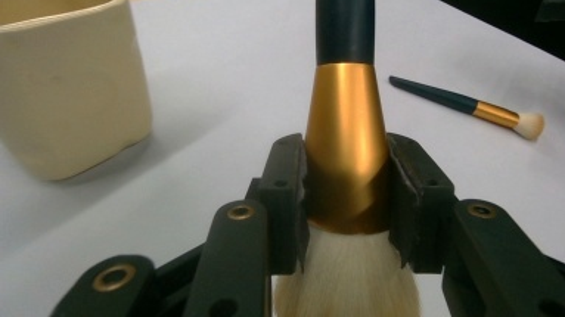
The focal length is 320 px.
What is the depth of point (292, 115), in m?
0.295
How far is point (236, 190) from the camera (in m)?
0.230
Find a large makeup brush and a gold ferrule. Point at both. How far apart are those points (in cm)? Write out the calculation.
Large makeup brush: at (353, 282), depth ≈ 7.7 cm
Gold ferrule: at (345, 145), depth ≈ 7.7 cm
Offset across the image ≈ 3.3 cm
Depth offset = 7.7 − 7.7 = 0.0 cm
Total distance = √(offset across the image² + depth offset²) = √(3.3² + 0.0²) = 3.3 cm
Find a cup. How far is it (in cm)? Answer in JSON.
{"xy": [77, 114], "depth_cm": 18.1}
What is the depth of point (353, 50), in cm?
7.8
